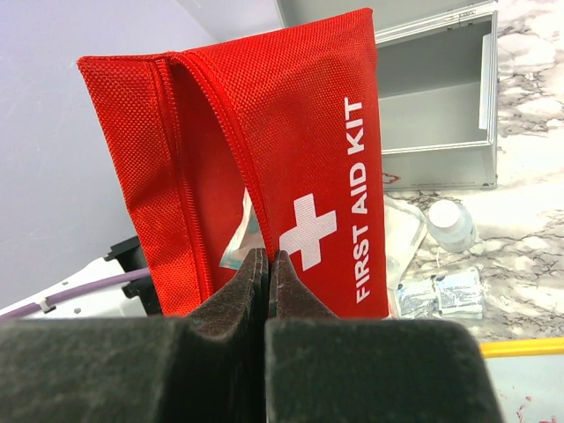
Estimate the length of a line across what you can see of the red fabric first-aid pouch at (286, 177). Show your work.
Physical size ≈ 12.4 cm
Opposite edges: (127, 205), (380, 161)
Apparent size = √((380 - 127)² + (205 - 161)²) = 257 px
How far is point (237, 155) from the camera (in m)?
0.114
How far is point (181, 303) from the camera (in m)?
0.171
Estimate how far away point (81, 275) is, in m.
0.289
